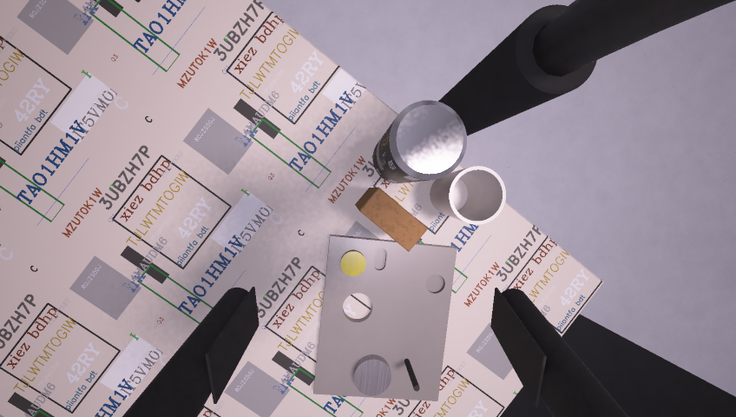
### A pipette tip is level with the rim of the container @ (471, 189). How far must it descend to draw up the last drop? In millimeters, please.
72 mm

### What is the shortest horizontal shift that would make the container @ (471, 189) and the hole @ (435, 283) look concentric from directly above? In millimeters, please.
98 mm

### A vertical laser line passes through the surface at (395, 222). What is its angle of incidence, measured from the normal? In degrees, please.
0°

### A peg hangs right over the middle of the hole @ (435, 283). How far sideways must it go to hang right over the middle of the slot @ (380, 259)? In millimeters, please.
66 mm

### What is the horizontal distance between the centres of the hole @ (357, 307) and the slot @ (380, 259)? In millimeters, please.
57 mm

